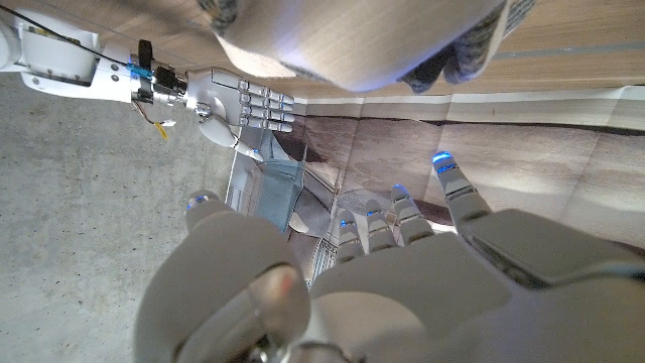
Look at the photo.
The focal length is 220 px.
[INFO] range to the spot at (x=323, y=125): 753 mm
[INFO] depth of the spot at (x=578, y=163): 362 mm
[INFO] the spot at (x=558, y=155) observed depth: 371 mm
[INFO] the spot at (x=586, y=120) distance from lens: 349 mm
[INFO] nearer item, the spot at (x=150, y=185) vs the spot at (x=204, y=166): the spot at (x=150, y=185)
